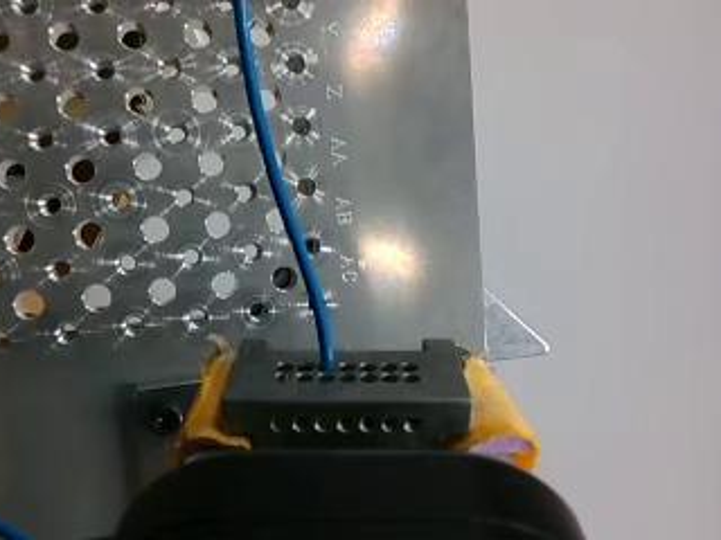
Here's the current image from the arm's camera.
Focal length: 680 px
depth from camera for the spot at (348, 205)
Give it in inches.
Around 9.1 inches.
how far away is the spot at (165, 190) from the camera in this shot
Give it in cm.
Maybe 21.5 centimetres.
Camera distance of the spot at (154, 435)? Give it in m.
Approximately 0.218 metres.
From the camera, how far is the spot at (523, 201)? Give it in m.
Its depth is about 0.260 metres.
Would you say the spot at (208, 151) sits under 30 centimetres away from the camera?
Yes.
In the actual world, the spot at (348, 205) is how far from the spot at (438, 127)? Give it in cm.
Best guess: 4.2 centimetres.
